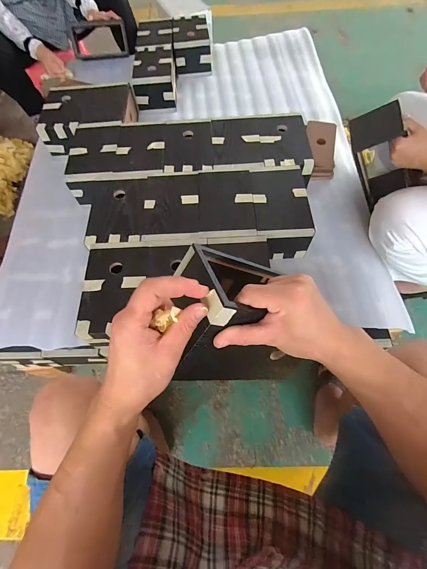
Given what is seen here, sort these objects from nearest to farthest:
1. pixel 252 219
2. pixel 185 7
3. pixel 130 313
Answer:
1. pixel 130 313
2. pixel 252 219
3. pixel 185 7

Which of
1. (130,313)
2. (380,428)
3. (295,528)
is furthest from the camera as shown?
(295,528)

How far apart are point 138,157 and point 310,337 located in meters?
0.722

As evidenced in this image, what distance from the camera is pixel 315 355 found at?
31.2 cm

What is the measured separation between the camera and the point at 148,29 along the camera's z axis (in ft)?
3.868

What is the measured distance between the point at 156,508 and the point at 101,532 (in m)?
0.103

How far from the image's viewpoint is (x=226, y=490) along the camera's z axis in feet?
1.471

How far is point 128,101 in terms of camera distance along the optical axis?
3.162 feet

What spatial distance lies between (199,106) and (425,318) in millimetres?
1130

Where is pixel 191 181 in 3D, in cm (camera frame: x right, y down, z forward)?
(-5.8, -26.9, 74.7)

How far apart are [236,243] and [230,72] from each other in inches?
37.68

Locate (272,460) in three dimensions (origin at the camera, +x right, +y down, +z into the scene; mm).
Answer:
(162, 483, 786)

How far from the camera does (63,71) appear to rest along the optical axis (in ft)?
3.950

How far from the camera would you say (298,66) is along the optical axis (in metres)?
1.222

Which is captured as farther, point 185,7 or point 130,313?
point 185,7

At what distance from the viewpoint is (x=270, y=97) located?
111.8 cm

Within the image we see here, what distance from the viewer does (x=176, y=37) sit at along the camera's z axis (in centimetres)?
112.9

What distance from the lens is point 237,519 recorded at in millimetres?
430

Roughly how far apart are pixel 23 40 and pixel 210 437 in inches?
66.36

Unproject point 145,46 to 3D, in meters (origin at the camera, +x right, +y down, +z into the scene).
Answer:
(-0.262, -0.921, 1.108)

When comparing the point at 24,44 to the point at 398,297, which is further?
the point at 24,44

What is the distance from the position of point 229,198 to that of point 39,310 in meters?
0.545

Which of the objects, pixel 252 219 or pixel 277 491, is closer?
pixel 277 491
